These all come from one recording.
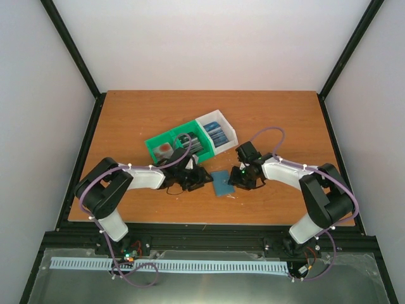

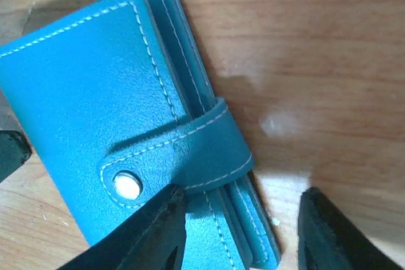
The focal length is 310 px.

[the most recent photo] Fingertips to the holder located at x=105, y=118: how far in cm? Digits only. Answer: 4.9
